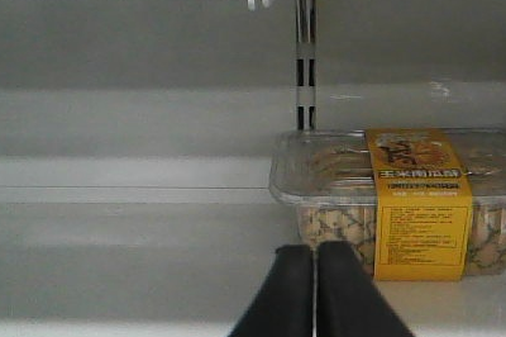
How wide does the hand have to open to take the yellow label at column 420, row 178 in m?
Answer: 0.071 m or so.
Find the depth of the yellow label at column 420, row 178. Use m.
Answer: Its depth is about 0.495 m.
